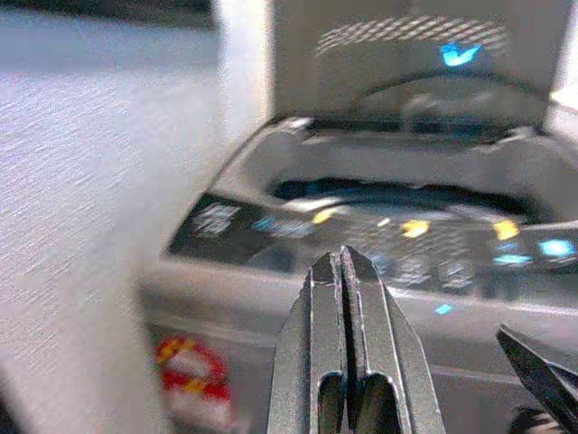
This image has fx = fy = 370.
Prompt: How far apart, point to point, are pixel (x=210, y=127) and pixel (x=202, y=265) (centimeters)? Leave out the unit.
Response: 47.7

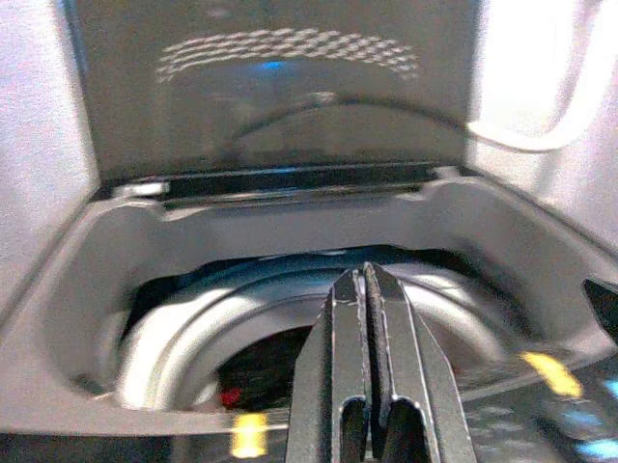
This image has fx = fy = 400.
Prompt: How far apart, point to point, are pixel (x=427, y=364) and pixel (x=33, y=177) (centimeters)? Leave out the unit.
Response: 62.1

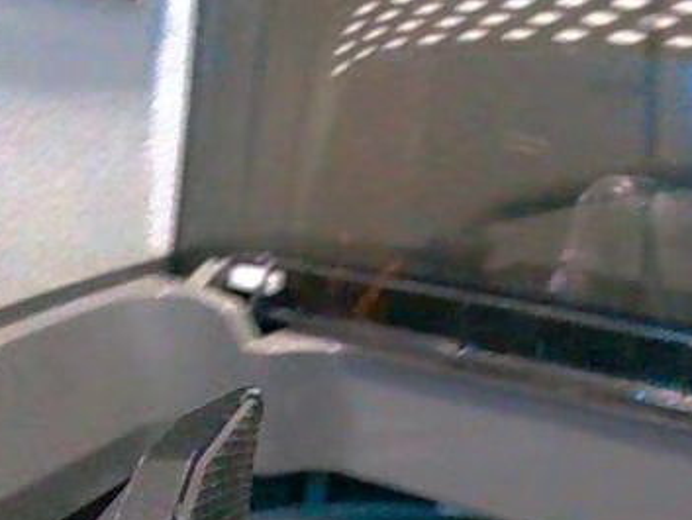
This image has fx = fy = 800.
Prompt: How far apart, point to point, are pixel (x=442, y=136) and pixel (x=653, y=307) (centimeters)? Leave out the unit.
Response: 12.5

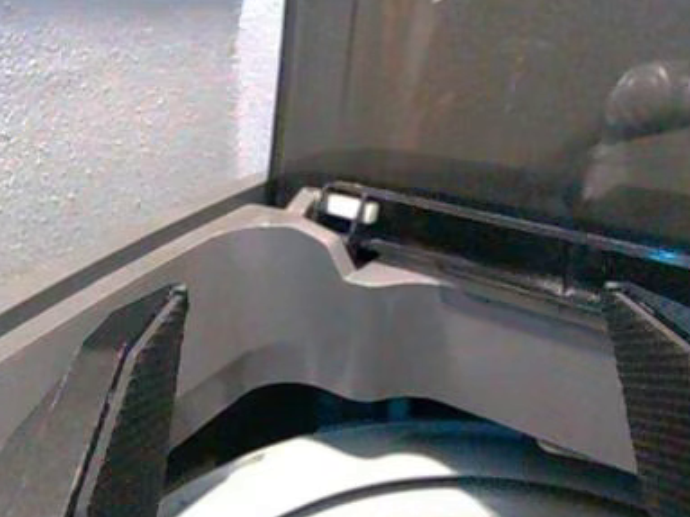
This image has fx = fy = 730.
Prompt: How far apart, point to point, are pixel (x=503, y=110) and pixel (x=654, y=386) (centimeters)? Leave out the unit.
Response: 25.4

